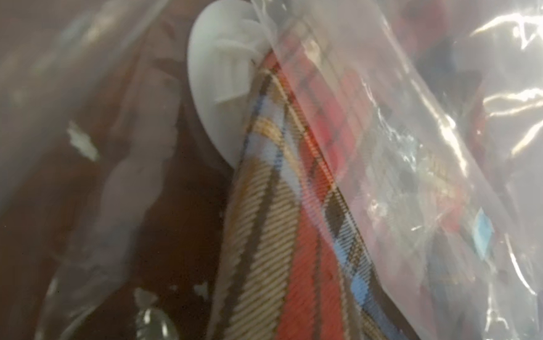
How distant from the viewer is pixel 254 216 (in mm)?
86

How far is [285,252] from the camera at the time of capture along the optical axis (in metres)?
0.083

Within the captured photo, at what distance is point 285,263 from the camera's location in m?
0.081

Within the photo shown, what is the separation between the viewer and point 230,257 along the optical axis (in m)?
0.080

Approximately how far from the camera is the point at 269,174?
0.093m

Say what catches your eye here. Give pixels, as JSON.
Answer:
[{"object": "round white valve", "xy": [216, 79]}]
